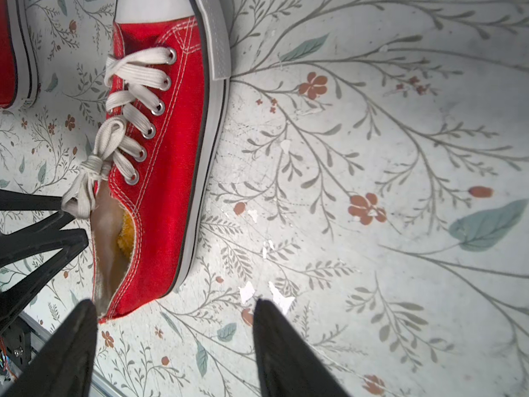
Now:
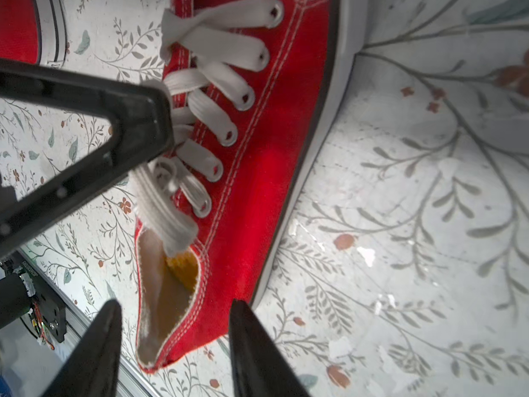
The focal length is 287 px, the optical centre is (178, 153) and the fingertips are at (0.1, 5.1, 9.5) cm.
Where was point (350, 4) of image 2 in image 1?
[213, 50]
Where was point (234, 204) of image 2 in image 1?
[157, 179]
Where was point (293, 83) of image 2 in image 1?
[188, 97]
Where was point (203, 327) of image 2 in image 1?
[143, 282]
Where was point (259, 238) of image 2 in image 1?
[179, 206]
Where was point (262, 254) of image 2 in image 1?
[182, 220]
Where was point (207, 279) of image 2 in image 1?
[141, 237]
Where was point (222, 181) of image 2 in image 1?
[146, 162]
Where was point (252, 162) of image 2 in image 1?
[168, 150]
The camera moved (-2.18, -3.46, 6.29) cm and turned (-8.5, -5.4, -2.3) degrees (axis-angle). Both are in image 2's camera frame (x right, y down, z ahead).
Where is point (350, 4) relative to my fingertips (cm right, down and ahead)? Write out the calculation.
In image 1: (213, 50)
Lens distortion: small
With the camera's turn undone = (213, 50) rotated by (8.5, 5.4, 2.3) degrees = (250, -1)
Parallax in x = 250 - 350 = -100 px
Pixels from centre = 250 - 178 = 72 px
Depth = (focal length * move right - pixels from centre * move ahead) / parallax = (287 * (-2.18) - 72 * 6.29) / (-100) = (-625.66 - 452.88) / (-100) = -1078.54 / (-100) = 10.8 cm
Right of the camera ≈ 6.5 cm
Down from the camera ≈ -5.2 cm
Offset = (right, down, depth) - fingertips = (6.5, -5.2, 10.8) - (0.1, 5.1, 9.5) = (6.4, -10.3, 1.3) cm
If I closed now, would that point be between the fingertips? no
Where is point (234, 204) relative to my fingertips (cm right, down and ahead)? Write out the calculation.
In image 1: (157, 179)
Lens distortion: small
With the camera's turn undone = (157, 179) rotated by (8.5, 5.4, 2.3) degrees = (184, 136)
Parallax in y = 136 - 204 = -68 px
Pixels from centre = 136 - 153 = -17 px
Depth = (focal length * move down - pixels from centre * move ahead) / parallax = (287 * (-3.46) - (-17) * 6.29) / (-68) = (-993.02 - (-106.93)) / (-68) = -886.09 / (-68) = 13.0 cm
Right of the camera = (x - centre x) * depth / focal length = (234 - 178) * 13.0 / 287 = 2.5 cm
Down from the camera = (y - centre y) * depth / focal length = (204 - 153) * 13.0 / 287 = 2.3 cm
Offset = (right, down, depth) - fingertips = (2.5, 2.3, 13.0) - (0.1, 5.1, 9.5) = (2.4, -2.8, 3.5) cm
If I closed now, would that point be between the fingertips? no
